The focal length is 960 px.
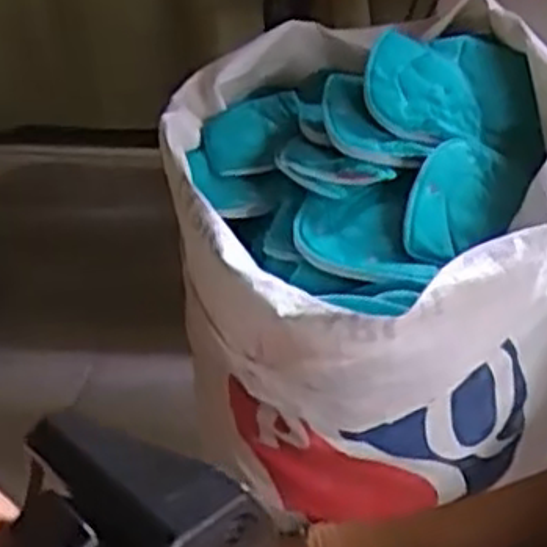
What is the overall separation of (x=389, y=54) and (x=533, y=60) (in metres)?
0.13

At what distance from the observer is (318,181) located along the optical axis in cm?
77.0

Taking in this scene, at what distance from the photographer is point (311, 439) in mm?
729

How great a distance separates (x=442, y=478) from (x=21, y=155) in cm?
141.1

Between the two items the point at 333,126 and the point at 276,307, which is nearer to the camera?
the point at 276,307

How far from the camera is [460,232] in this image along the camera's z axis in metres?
0.72

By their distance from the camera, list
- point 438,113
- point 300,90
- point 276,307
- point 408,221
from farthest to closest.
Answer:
point 300,90 → point 438,113 → point 408,221 → point 276,307

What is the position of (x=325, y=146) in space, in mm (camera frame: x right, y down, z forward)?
(43, -106, 793)

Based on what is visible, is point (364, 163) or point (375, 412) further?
point (364, 163)

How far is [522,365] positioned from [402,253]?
12.9 centimetres

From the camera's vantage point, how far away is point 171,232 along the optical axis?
1.70 meters

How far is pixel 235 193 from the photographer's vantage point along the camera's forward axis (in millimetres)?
827

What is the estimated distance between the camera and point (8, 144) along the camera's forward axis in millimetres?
1957

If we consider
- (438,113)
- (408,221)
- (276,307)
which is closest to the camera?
(276,307)

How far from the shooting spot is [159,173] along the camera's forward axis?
1838mm

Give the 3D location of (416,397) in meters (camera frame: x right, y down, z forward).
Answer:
(0.098, 0.085, 0.661)

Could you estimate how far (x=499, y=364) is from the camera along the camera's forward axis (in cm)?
71.0

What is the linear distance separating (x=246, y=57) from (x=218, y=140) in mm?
115

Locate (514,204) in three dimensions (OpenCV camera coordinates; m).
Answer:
(0.188, -0.053, 0.735)

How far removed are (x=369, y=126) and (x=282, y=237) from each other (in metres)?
0.12

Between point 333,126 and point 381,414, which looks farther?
point 333,126

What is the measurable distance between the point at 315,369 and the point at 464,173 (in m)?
0.21

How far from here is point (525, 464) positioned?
79.6 cm
